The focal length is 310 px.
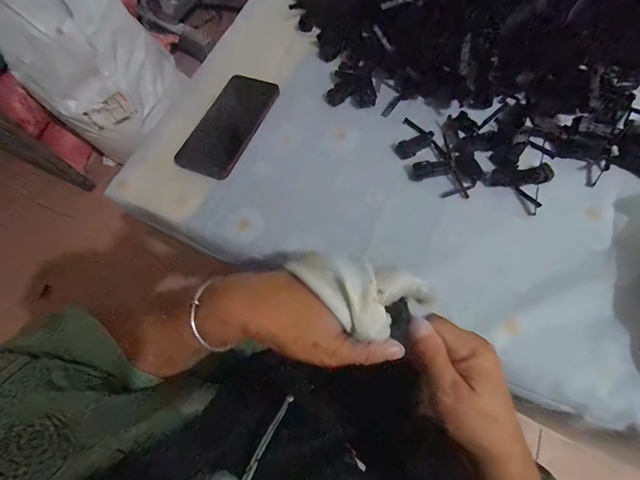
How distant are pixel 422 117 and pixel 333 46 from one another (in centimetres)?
17.6

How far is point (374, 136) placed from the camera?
411 mm

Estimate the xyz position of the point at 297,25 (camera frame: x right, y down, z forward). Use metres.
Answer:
(-0.035, -0.334, 0.489)

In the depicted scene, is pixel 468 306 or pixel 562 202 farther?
pixel 562 202

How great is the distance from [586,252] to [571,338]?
95 millimetres

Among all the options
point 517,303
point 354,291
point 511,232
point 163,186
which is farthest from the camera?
point 163,186

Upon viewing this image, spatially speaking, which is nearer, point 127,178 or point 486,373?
point 486,373

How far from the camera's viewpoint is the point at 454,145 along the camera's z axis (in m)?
0.385

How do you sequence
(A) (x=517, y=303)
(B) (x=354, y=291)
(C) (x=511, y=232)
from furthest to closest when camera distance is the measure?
(C) (x=511, y=232) > (A) (x=517, y=303) > (B) (x=354, y=291)

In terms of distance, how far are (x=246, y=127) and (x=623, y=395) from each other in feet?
1.591

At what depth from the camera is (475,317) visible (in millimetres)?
314

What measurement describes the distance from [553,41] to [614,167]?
17.1 centimetres

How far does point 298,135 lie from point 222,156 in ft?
0.332

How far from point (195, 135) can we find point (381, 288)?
327mm

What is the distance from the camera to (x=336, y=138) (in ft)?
1.342

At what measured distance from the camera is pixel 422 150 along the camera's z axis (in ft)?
1.300

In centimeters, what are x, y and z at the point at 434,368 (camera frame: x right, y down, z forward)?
(8.6, 9.7, 23.7)

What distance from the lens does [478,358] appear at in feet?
0.755

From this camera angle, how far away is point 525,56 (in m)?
0.403

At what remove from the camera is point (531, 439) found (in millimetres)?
721

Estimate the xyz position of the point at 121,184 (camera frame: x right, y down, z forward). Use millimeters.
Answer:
(-254, -71, 403)

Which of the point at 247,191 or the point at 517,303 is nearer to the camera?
the point at 517,303

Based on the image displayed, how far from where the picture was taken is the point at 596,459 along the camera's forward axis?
0.749 metres
